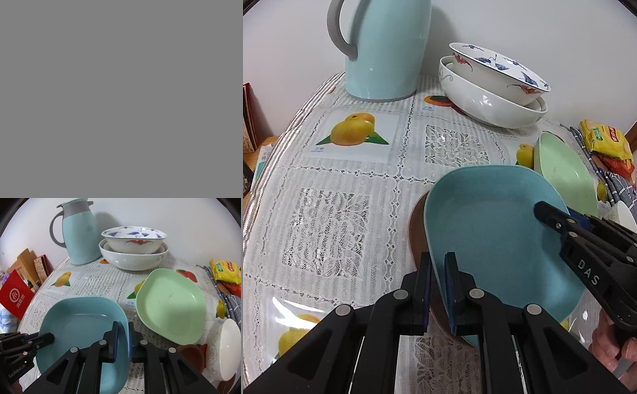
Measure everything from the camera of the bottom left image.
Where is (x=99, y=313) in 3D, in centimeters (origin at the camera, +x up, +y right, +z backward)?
(-2.0, -3.9, -15.1)

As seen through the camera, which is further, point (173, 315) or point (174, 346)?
point (173, 315)

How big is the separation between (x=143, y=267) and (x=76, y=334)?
0.633 feet

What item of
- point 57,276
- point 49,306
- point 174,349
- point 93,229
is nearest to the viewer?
point 174,349

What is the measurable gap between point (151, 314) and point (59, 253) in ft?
1.89

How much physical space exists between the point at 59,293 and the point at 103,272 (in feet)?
0.44

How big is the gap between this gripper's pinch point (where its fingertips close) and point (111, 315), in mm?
26

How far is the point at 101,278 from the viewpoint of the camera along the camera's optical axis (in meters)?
0.23

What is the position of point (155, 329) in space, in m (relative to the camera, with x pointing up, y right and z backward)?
(-0.049, 0.058, -0.147)

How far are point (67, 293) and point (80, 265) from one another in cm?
13.0

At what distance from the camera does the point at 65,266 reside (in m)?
0.29

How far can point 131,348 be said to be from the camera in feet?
0.24

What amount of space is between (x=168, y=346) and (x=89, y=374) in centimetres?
13.5

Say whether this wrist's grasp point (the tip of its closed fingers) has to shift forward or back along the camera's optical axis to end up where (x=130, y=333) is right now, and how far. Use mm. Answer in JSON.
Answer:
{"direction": "back", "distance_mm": 35}

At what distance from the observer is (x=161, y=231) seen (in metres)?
0.25

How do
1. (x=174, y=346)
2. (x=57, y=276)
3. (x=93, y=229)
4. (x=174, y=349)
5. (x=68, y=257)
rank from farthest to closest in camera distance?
(x=68, y=257) > (x=57, y=276) > (x=93, y=229) > (x=174, y=346) > (x=174, y=349)

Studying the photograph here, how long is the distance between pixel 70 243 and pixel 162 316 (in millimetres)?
322

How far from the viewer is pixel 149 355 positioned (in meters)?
0.06

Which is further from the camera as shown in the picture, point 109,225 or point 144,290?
point 109,225

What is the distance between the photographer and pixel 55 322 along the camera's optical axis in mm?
130

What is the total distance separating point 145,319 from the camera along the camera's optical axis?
0.16 m

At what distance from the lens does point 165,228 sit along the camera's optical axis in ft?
0.78

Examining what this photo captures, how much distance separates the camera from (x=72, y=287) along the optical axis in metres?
0.21

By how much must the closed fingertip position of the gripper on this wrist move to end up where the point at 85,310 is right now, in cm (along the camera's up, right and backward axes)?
(1.9, -6.4, -2.0)

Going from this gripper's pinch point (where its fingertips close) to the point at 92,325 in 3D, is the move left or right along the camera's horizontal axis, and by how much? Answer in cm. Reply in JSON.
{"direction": "left", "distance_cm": 4.9}

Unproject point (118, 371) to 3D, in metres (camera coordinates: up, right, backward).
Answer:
(-0.089, -0.005, -0.091)
